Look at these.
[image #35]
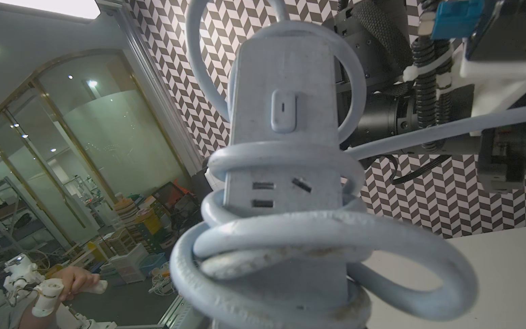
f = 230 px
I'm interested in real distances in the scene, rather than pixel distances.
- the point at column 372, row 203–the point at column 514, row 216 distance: 337 millimeters
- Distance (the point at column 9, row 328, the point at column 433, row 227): 1331 millimeters
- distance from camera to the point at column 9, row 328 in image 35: 684 millimeters
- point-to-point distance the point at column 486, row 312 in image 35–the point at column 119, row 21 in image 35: 1128 millimeters
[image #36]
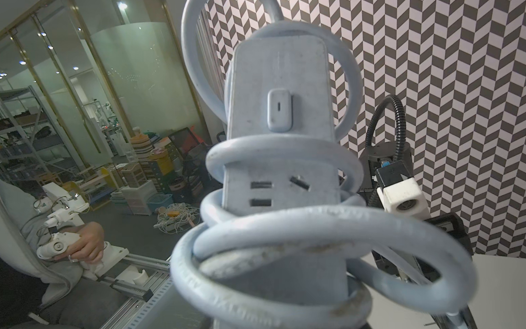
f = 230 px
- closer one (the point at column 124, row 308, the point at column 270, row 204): the point at column 270, row 204
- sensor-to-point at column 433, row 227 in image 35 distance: 671 millimeters
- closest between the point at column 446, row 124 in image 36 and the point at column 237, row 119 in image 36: the point at column 237, row 119 in image 36
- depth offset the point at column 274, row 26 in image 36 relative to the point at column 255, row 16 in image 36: -534 millimeters
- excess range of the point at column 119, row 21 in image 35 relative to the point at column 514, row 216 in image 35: 100 millimeters
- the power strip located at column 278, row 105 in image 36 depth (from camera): 86 millimeters
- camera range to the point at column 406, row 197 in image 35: 663 millimeters
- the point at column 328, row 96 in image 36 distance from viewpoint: 90 millimeters
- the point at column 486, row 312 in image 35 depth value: 436 millimeters
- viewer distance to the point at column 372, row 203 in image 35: 704 millimeters
